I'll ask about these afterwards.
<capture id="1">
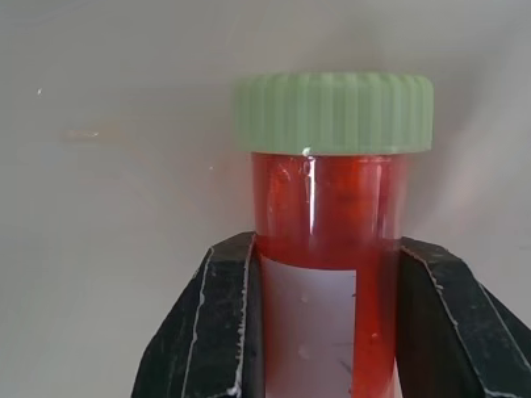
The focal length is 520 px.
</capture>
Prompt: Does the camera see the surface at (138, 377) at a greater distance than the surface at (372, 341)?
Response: no

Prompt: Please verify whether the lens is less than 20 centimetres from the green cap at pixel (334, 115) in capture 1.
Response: yes

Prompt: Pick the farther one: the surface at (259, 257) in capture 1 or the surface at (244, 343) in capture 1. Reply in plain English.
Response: The farther one is the surface at (259, 257) in capture 1.

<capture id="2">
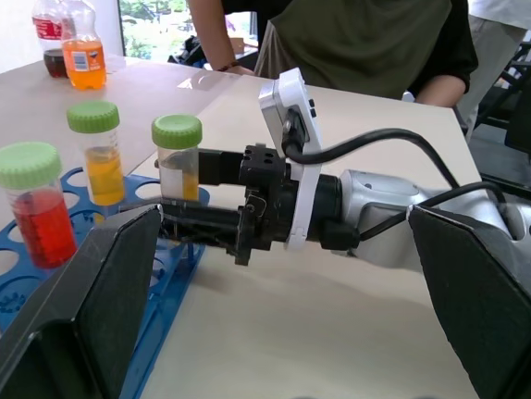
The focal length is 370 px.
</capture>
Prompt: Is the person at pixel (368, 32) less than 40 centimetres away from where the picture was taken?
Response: no

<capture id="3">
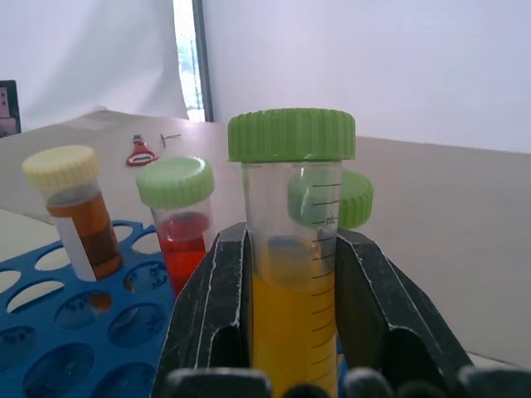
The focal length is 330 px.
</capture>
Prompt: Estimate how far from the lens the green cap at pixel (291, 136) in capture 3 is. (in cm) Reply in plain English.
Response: It's roughly 7.3 centimetres from the lens.

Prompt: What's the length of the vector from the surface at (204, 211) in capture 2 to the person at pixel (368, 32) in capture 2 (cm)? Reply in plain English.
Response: It comes to 72.4 centimetres.

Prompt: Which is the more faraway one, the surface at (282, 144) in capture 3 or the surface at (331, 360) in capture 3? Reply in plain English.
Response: The farther one is the surface at (331, 360) in capture 3.

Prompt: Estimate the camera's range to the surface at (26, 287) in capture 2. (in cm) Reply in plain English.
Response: 21.7 centimetres.

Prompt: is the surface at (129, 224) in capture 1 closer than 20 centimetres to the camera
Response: yes

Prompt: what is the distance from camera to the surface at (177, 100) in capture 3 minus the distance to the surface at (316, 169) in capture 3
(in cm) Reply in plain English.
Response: Roughly 87.5 centimetres.

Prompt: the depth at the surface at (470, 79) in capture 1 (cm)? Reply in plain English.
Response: About 11.0 centimetres.

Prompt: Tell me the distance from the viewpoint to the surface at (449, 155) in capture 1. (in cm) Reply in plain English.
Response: Maybe 11.3 centimetres.

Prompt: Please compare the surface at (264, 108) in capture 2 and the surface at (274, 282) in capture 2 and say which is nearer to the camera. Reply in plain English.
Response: the surface at (264, 108) in capture 2

